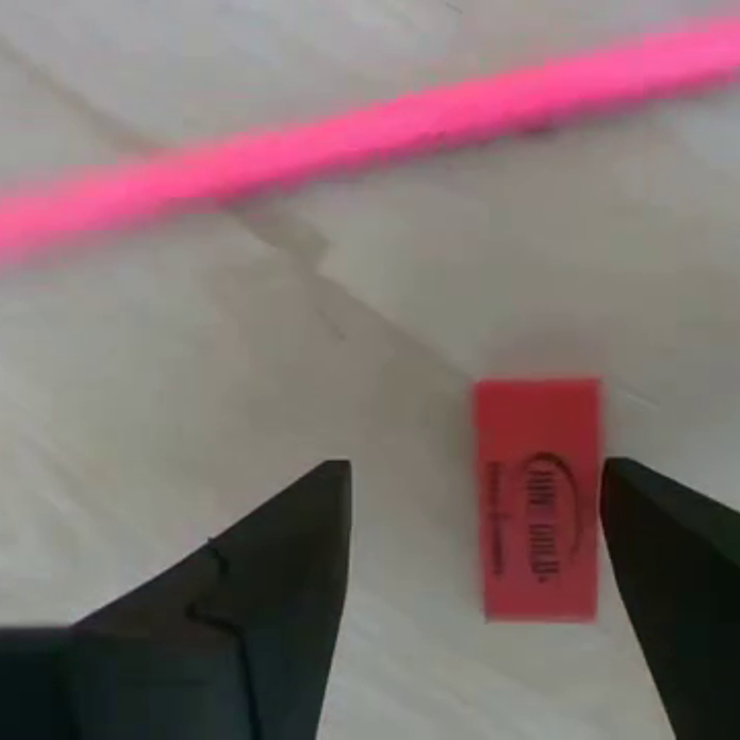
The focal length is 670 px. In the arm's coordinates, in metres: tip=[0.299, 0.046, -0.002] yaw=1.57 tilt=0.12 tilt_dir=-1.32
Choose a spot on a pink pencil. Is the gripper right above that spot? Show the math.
Pink pencil: pixel (288, 142)
Going straight down, the gripper lands at: (480, 477)
Error right in the image ~ -0.031 m
Error up in the image ~ 0.054 m
Image right, in the arm's axes = (cos(yaw), sin(yaw)) = (cos(1.57), sin(1.57)) = (0.001, 1.000)
Image up, in the arm's axes = (-sin(yaw), cos(yaw)) = (-1.000, 0.001)
Move = error right * image right + error up * image up = -0.031 * (0.001, 1.000) + 0.054 * (-1.000, 0.001) = (-0.054, -0.031) m
New position = tip + move = (0.299, 0.046) + (-0.054, -0.031) = (0.245, 0.015) m
Distance to move = sqrt((-0.054)**2 + (-0.031)**2) = 0.062 m
Lined up (within 0.02 m)? 0.062 >= 0.02, so no
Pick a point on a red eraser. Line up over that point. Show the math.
Red eraser: pixel (537, 500)
Going straight down, the gripper lands at: (480, 477)
Error right in the image ~ 0.010 m
Error up in the image ~ -0.003 m
Image right, in the arm's axes = (cos(yaw), sin(yaw)) = (cos(1.57), sin(1.57)) = (0.001, 1.000)
Image up, in the arm's axes = (-sin(yaw), cos(yaw)) = (-1.000, 0.001)
Move = error right * image right + error up * image up = 0.010 * (0.001, 1.000) + (-0.003) * (-1.000, 0.001) = (0.003, 0.010) m
New position = tip + move = (0.299, 0.046) + (0.003, 0.010) = (0.302, 0.056) m
Distance to move = sqrt(0.003**2 + 0.010**2) = 0.010 m
Lined up to begin with (within 0.02 m)? 0.010 < 0.02, so yes
